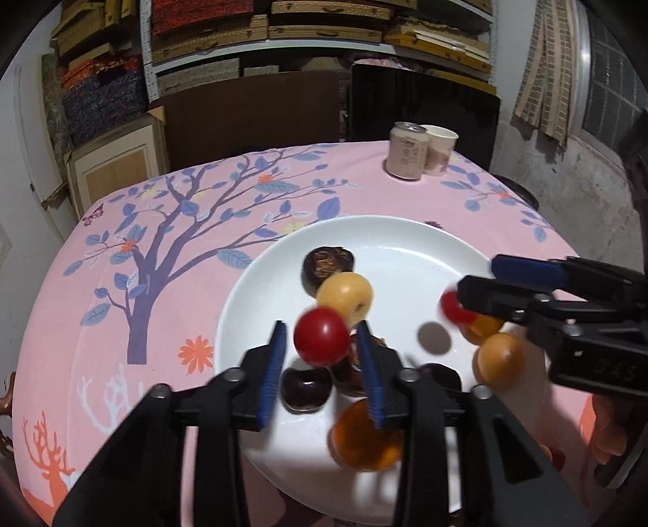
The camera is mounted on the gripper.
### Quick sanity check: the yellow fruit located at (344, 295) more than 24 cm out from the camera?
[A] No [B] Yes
A

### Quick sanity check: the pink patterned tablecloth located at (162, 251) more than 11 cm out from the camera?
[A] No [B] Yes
B

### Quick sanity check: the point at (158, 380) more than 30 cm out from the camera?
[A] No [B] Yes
A

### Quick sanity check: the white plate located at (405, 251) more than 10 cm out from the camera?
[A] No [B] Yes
B

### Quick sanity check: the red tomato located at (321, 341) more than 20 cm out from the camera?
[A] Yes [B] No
B

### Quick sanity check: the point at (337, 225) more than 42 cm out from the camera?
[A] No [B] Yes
A

